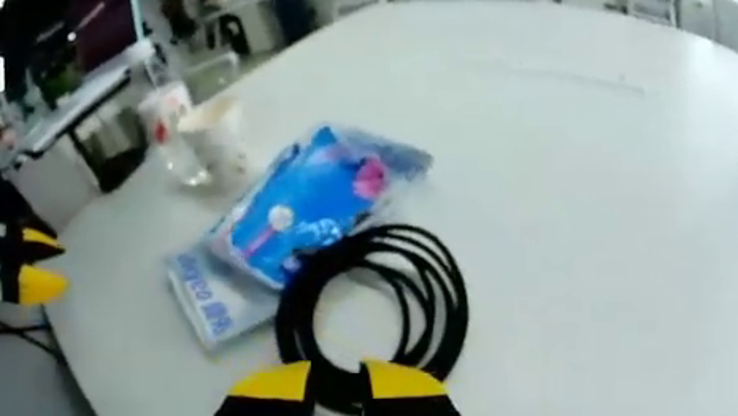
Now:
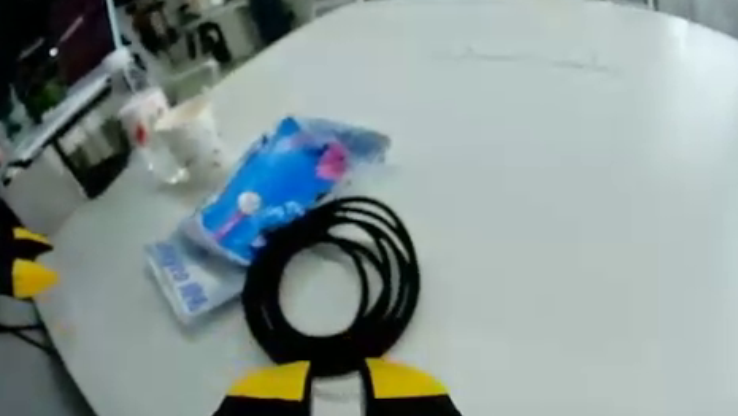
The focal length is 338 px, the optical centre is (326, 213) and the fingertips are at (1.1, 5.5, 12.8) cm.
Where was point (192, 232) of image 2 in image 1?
[219, 249]
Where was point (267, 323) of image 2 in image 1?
[300, 352]
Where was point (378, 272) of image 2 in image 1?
[422, 306]
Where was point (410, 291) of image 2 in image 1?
[457, 332]
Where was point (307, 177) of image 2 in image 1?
[343, 193]
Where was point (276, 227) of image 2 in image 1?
[312, 249]
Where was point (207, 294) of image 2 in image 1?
[232, 316]
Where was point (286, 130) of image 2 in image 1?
[321, 141]
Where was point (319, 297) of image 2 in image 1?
[355, 326]
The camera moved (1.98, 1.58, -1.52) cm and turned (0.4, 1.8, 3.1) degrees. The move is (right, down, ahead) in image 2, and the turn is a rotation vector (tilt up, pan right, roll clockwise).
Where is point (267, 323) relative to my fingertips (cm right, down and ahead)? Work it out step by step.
Same point in image 1: (300, 352)
Lens distortion: too large to triangulate
Depth: about 18.7 cm
Right of the camera: about -3.4 cm
Down from the camera: about 6.4 cm
From the fingertips = (right, down, depth) - fingertips = (-3.4, 6.4, 18.7) - (1.1, 5.5, 12.8) = (-4.5, 0.9, 5.9) cm
Between the fingers? no
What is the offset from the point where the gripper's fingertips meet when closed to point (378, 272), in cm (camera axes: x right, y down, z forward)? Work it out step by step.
Same point in image 1: (422, 306)
Lens distortion: too large to triangulate
Depth: about 20.3 cm
Right of the camera = (x - centre x) * depth / focal length = (378 - 326) * 20.3 / 338 = 3.1 cm
Down from the camera = (y - centre y) * depth / focal length = (272 - 213) * 20.3 / 338 = 3.5 cm
From the fingertips = (right, down, depth) - fingertips = (3.1, 3.5, 20.3) - (1.1, 5.5, 12.8) = (2.0, -2.0, 7.5) cm
Between the fingers? no
